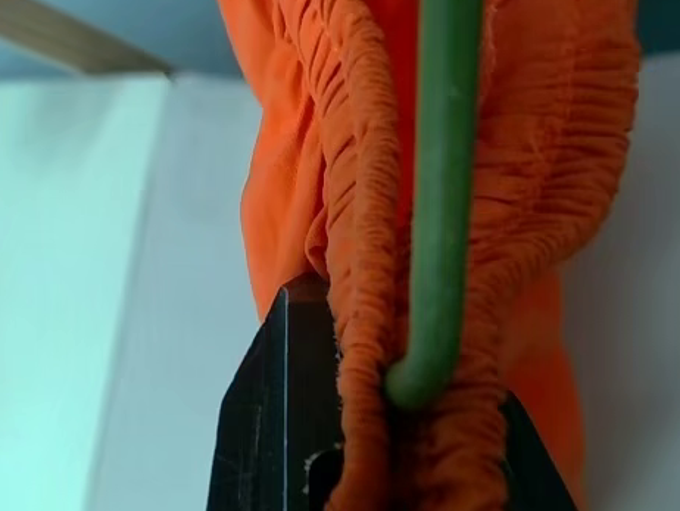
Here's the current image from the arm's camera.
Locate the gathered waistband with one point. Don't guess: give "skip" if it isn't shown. [352, 201]
